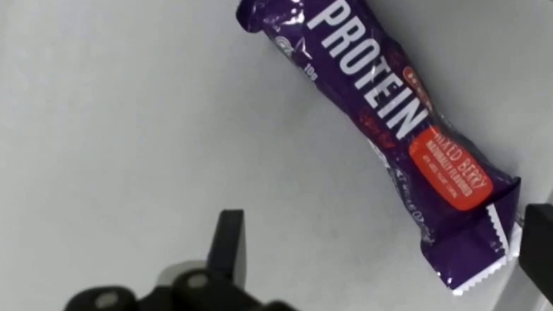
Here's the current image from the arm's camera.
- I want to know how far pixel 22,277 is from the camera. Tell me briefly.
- 27.3 centimeters, roughly.
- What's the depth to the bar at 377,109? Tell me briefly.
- It's about 19.2 centimeters away.
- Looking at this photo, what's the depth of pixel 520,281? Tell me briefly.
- Approximately 21.6 centimeters.
